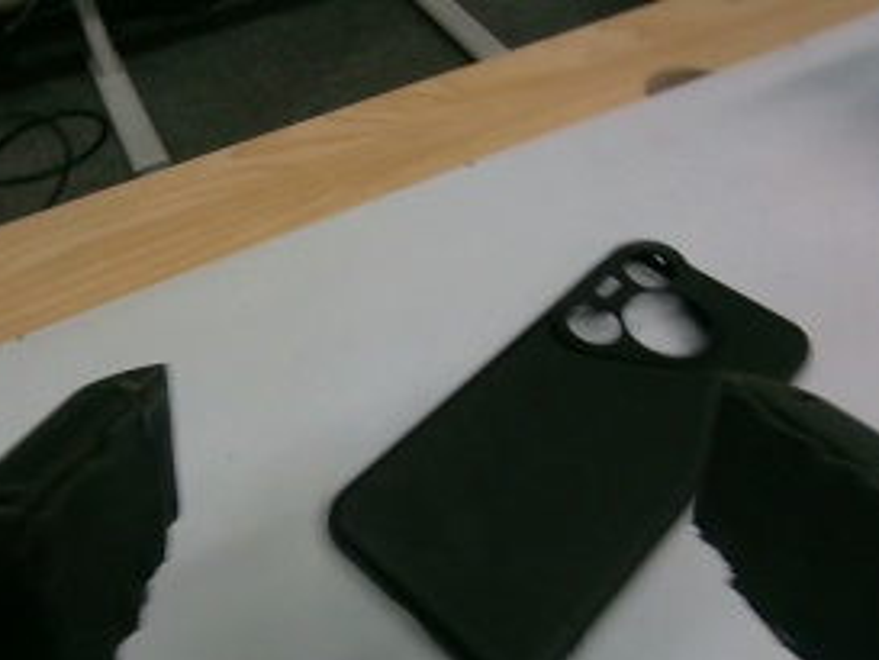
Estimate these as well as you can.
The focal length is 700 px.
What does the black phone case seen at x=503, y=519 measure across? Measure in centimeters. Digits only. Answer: 7.4
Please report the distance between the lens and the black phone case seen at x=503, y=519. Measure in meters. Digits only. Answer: 0.201
